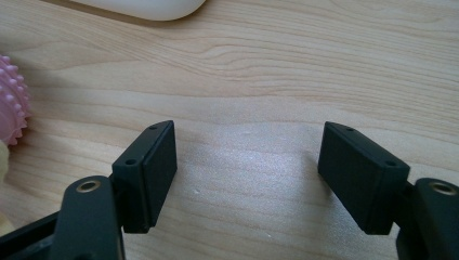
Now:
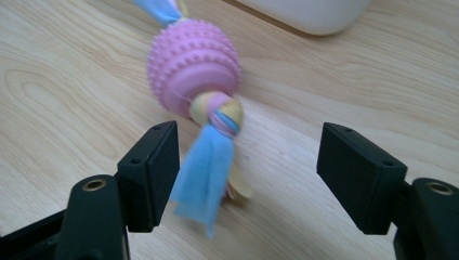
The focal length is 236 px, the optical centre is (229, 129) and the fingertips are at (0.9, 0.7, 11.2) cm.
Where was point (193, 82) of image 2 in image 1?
out of view
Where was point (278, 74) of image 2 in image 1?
[120, 79]
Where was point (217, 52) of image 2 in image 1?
out of view
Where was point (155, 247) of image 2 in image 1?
out of view
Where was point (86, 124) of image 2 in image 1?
out of view
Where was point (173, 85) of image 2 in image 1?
out of view
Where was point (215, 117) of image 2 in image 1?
out of view
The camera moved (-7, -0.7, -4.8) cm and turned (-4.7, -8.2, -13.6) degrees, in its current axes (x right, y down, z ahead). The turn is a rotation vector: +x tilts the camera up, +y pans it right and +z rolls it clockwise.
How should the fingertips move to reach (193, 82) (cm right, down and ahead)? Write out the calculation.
Match in image 1: out of view, so can't triangulate
Estimated depth ≈ 12.9 cm
Right of the camera = (x - centre x) · depth / focal length = (193 - 229) · 12.9 / 236 = -2.0 cm
Down from the camera = (y - centre y) · depth / focal length = (82 - 129) · 12.9 / 236 = -2.6 cm
From the fingertips = (right, down, depth) - fingertips = (-2.0, -2.6, 12.9) - (0.9, 0.7, 11.2) = (-2.9, -3.3, 1.7) cm
Between the fingers? no
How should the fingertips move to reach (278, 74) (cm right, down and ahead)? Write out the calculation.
Match in image 1: (120, 79)
Lens distortion: small
Without the rotation = (120, 79) rotated by (4.7, 8.2, 13.6) degrees = (173, 42)
Shift in x = 173 - 278 = -105 px
Pixels from centre = 173 - 229 = -56 px
Depth = (focal length · move right - pixels from centre · move ahead) / shift = (236 · (-7) - (-56) · (-4.8)) / (-105) = (-1652 - 268.8) / (-105) = -1920.8 / (-105) = 18.3 cm
Right of the camera = (x - centre x) · depth / focal length = (278 - 229) · 18.3 / 236 = 3.8 cm
Down from the camera = (y - centre y) · depth / focal length = (74 - 129) · 18.3 / 236 = -4.3 cm
From the fingertips = (right, down, depth) - fingertips = (3.8, -4.3, 18.3) - (0.9, 0.7, 11.2) = (2.9, -5.0, 7.1) cm
Between the fingers? no
